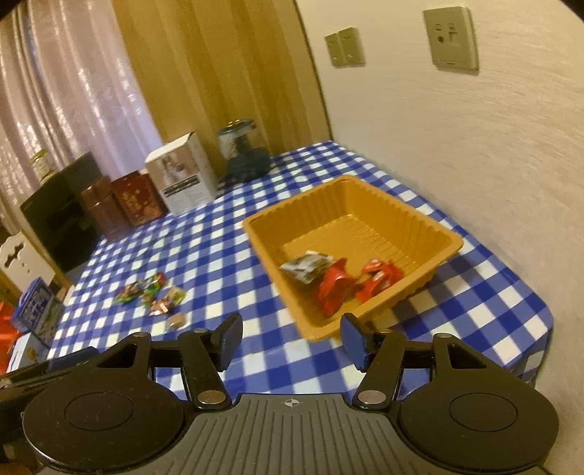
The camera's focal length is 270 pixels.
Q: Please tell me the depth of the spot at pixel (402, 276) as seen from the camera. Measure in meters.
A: 0.304 meters.
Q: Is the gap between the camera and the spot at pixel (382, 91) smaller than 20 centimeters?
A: No.
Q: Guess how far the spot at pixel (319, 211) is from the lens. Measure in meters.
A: 0.467 meters.
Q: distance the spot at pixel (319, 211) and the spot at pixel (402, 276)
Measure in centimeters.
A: 20.7 centimeters.
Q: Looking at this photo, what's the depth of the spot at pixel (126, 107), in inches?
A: 47.8 inches.
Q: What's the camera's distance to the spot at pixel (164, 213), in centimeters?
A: 73.5 centimeters.
